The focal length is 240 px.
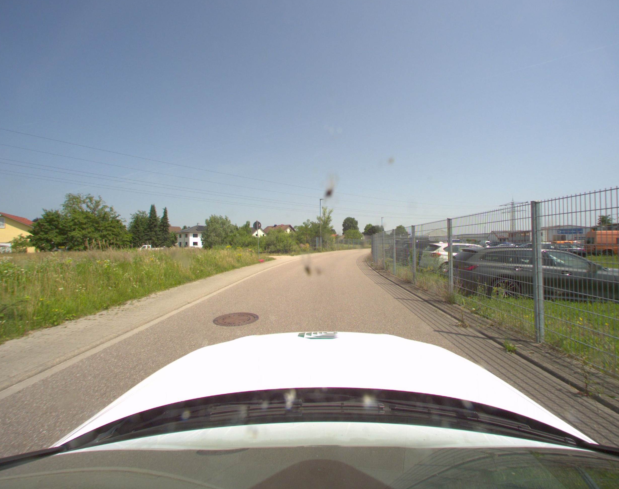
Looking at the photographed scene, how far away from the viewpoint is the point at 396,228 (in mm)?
10419

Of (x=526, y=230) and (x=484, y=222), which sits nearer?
(x=526, y=230)

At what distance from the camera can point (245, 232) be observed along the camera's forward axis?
2978 inches

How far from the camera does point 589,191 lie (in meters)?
2.77

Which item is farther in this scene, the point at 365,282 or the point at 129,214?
the point at 129,214

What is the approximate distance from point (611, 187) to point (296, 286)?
7.12 meters

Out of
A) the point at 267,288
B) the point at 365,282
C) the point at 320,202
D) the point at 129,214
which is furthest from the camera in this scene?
the point at 129,214

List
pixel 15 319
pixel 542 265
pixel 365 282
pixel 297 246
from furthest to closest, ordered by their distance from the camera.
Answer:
pixel 297 246 → pixel 365 282 → pixel 15 319 → pixel 542 265

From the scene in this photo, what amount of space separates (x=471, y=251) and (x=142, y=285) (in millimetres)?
8452

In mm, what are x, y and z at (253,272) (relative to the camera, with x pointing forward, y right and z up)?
(11715, -2645, -1294)

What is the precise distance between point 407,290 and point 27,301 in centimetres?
871

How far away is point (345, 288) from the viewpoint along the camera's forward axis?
794 cm

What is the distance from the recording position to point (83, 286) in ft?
17.8

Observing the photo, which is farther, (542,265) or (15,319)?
(15,319)

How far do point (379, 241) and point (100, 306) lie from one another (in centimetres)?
1305

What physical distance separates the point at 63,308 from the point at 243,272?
7.02 meters

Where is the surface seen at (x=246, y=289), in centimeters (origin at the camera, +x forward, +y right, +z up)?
(775, -196, -139)

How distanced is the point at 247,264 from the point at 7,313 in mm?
10880

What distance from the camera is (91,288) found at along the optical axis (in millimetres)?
5683

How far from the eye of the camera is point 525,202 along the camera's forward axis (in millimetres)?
3679

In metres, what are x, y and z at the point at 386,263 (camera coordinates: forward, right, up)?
(12.28, 3.94, -0.95)

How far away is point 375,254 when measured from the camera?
16.8 metres

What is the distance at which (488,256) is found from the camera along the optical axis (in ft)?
15.0
